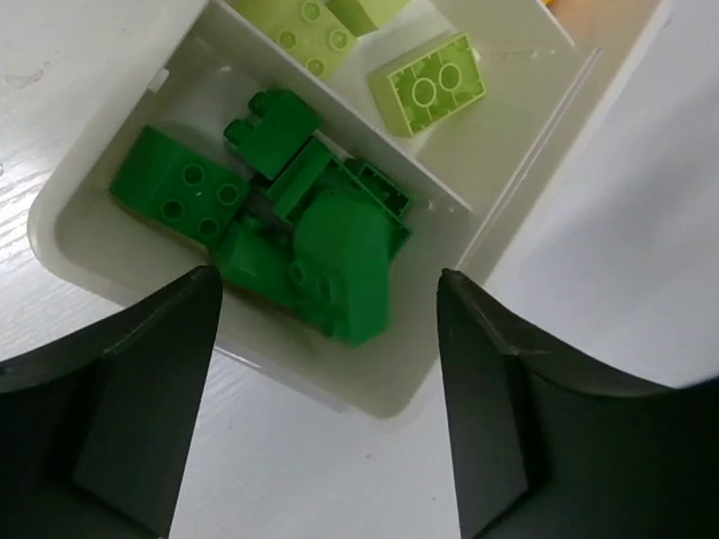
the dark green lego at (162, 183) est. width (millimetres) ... 31
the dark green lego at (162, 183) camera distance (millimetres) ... 206
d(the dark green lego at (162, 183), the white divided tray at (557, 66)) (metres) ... 0.174
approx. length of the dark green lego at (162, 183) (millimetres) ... 48
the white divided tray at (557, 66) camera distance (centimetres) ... 22.8
